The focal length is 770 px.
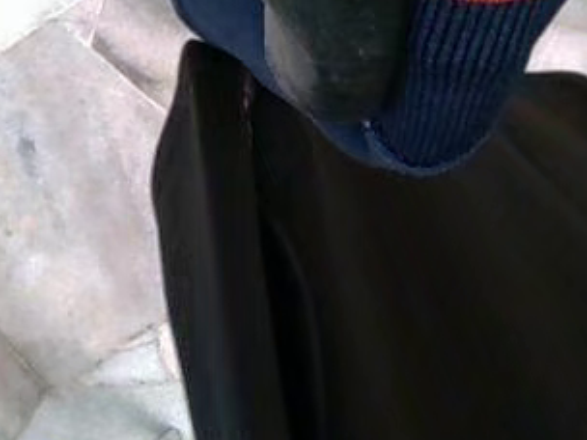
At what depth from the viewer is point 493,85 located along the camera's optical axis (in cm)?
7.1

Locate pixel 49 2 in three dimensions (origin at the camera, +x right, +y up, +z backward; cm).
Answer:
(-20.3, 18.3, -65.5)

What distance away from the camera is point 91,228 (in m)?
0.761

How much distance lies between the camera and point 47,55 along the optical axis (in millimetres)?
675

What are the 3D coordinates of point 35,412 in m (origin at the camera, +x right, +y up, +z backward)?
(-0.271, -0.203, -0.866)

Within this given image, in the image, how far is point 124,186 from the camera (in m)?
0.742

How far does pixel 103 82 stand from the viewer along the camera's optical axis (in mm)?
690

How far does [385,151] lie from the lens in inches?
3.51

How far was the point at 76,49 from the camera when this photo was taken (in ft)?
2.215

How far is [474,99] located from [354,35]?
0.048ft

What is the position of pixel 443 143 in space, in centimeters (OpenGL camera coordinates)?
(1.6, 0.8, -8.1)

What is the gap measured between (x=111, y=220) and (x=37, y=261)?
8.3 centimetres

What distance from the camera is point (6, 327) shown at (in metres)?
0.808

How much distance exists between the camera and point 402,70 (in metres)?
0.072
